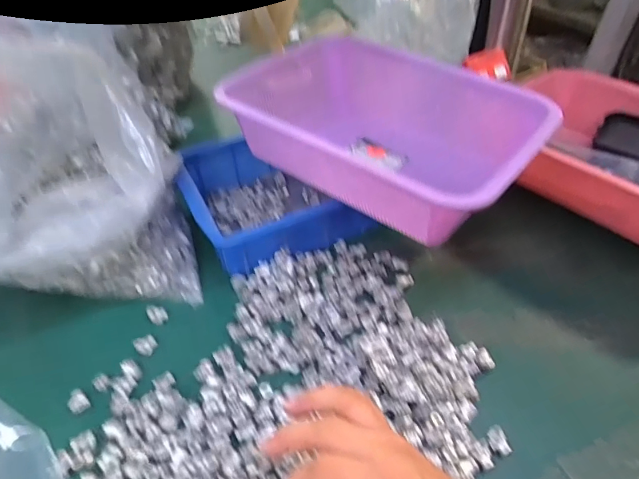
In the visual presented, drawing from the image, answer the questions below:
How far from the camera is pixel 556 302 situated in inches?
17.34

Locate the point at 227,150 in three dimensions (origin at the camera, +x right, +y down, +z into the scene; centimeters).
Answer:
(-11.5, -11.2, 55.8)

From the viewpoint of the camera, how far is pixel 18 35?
50.9cm

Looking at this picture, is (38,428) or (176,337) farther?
(176,337)

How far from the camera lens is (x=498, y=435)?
1.134 feet

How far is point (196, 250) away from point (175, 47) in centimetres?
39.7

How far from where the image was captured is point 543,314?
1.412ft

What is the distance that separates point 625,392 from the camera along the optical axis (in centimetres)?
37.6

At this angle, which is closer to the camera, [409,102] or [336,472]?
[336,472]

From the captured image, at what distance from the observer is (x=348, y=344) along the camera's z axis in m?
0.404

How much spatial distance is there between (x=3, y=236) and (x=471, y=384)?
0.412 metres

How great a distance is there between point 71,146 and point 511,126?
48.5cm

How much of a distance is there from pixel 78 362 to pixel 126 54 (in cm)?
46.9

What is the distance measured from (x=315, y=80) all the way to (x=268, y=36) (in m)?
0.179

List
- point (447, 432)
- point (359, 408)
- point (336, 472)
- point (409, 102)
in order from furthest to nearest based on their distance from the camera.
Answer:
point (409, 102)
point (447, 432)
point (359, 408)
point (336, 472)

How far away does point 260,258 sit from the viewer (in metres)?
0.467

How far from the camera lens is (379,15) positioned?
0.658 metres

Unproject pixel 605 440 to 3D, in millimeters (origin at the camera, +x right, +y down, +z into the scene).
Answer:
(224, 157, 349)

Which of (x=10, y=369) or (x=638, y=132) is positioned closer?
(x=10, y=369)

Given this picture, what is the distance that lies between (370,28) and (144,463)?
624mm

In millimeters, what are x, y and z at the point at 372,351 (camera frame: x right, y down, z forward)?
(45, 95, 378)

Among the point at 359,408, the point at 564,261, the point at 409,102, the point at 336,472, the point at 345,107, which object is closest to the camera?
the point at 336,472

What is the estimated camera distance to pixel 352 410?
271 millimetres
